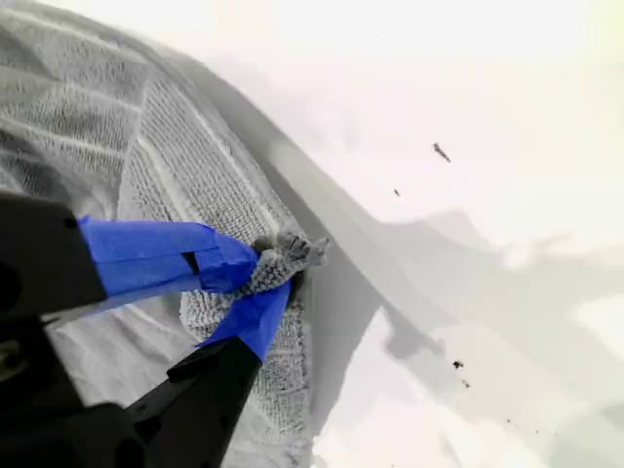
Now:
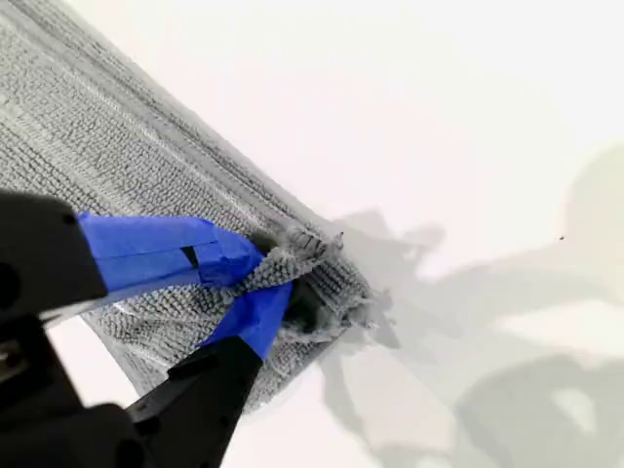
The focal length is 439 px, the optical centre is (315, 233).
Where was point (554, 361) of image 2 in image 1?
out of view
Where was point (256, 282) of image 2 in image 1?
moved
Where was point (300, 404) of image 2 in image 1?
out of view
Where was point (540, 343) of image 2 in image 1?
out of view
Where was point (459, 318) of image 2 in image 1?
out of view
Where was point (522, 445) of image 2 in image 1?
out of view
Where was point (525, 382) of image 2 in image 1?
out of view
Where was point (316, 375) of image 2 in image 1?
out of view
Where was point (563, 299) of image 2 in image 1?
out of view
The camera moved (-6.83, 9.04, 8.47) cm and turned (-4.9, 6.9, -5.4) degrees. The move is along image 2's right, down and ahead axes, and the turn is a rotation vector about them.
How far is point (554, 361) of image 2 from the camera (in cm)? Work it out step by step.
Same point in image 1: out of view, so can't triangulate
Estimated depth ~ 14.5 cm
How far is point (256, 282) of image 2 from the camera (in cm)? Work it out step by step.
Same point in image 1: it moved, so can't triangulate
Estimated depth ~ 13.2 cm
